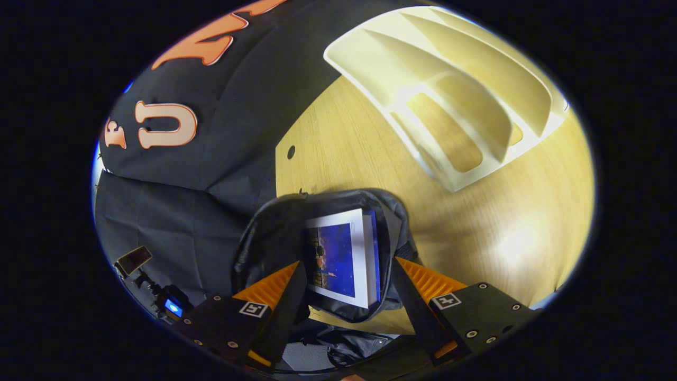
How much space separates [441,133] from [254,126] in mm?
610

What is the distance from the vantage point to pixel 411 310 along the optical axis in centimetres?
7.9

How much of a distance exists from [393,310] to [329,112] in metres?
0.550

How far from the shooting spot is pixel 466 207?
180 mm

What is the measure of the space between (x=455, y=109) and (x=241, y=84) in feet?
1.791

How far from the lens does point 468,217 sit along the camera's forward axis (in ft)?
0.578

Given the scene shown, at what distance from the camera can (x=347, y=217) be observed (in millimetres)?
238

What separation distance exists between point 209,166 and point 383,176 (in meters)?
0.790

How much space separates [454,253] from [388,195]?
0.470ft

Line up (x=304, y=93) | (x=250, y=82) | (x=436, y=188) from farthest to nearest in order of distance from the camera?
1. (x=304, y=93)
2. (x=250, y=82)
3. (x=436, y=188)

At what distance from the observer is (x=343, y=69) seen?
0.454 ft

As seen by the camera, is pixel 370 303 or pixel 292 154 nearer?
pixel 370 303

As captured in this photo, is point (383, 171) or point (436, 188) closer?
point (436, 188)

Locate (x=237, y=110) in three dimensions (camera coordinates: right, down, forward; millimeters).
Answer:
(-347, -322, 433)

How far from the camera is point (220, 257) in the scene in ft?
2.318

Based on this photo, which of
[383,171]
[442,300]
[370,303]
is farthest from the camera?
[383,171]

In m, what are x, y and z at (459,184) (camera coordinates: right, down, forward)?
(0.161, -0.015, 0.188)

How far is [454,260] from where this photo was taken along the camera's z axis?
0.178 meters

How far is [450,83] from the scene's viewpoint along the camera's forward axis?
0.188 m

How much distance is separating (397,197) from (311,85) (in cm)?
48.4

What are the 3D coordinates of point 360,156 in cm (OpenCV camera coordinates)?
(4.2, -8.6, 32.9)

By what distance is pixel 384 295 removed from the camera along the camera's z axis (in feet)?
0.641

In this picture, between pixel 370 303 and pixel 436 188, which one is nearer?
pixel 370 303
